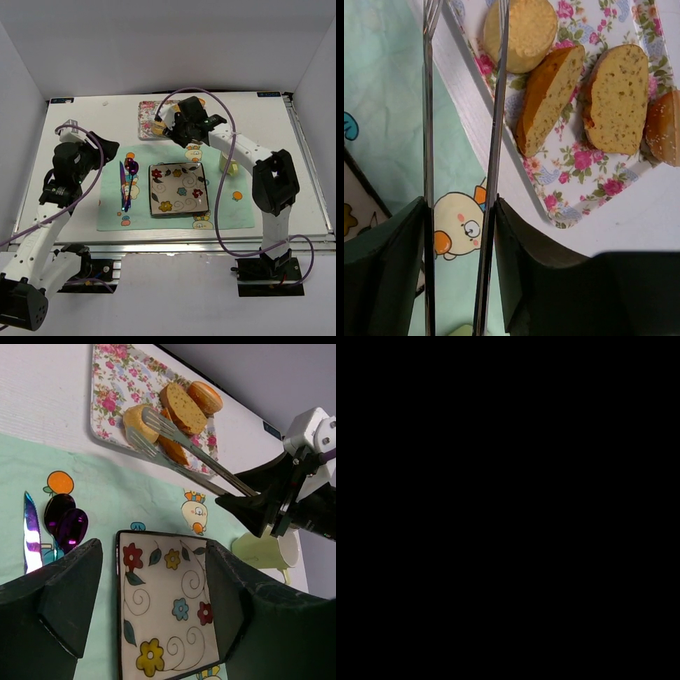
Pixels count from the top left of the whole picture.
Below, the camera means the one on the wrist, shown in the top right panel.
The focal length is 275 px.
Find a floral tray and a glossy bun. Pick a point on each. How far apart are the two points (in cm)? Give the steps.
Floral tray: at (583, 164), depth ≈ 31.1 cm
Glossy bun: at (670, 126), depth ≈ 29.1 cm
Difference across the image ≈ 9.5 cm
Depth difference = 31.1 − 29.1 = 2.0 cm
Total distance = √(difference across the image² + depth difference²) = √(9.5² + 2.0²) = 9.7 cm
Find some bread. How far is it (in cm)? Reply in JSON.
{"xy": [524, 31], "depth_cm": 22.4}
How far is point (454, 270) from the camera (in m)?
0.285
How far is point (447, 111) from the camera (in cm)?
25.5
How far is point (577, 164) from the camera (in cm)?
30.9
